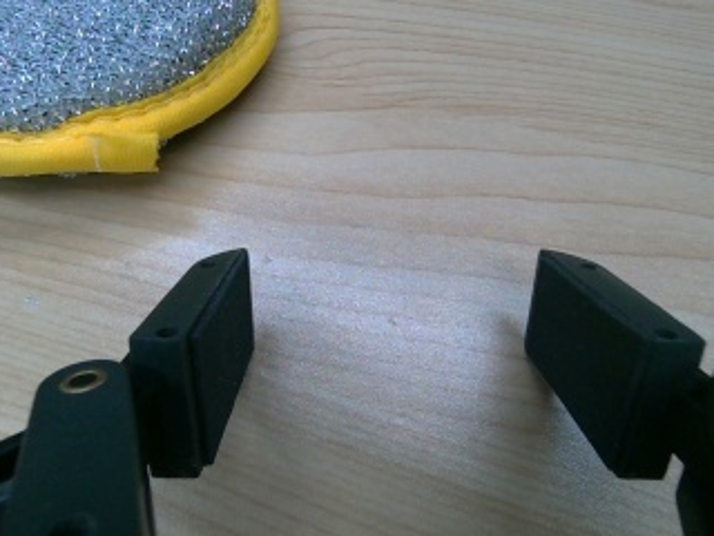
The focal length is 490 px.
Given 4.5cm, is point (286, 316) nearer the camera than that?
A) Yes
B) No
B)
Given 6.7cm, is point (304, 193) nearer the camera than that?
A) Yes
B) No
B)
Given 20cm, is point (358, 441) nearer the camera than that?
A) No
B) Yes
B)
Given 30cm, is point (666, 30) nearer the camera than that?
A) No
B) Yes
B)
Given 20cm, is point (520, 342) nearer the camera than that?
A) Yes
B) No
A)
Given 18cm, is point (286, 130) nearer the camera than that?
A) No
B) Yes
B)
